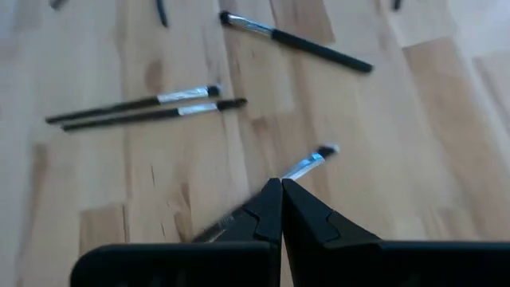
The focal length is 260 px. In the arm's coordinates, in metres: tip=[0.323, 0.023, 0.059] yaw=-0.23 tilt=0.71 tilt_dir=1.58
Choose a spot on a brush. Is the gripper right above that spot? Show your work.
Brush: at (309, 164)
Where the gripper would land: (296, 204)
Offset right in the picture ~ 0.010 m
Offset up in the picture ~ 0.027 m
Picture right, in the arm's axes = (cos(yaw), sin(yaw)) = (cos(-0.23), sin(-0.23)) = (0.974, -0.228)
Picture up, in the arm's axes = (-sin(yaw), cos(yaw)) = (0.228, 0.974)
Move = offset right * picture right + offset up * picture up = 0.010 * (0.974, -0.228) + 0.027 * (0.228, 0.974) = (0.016, 0.024) m
Target = tip + move = (0.323, 0.023) + (0.016, 0.024) = (0.339, 0.047) m
Length of the move = sqrt(0.016**2 + 0.024**2) = 0.029 m
Lined up (within 0.02 m)? 0.029 >= 0.02, so no
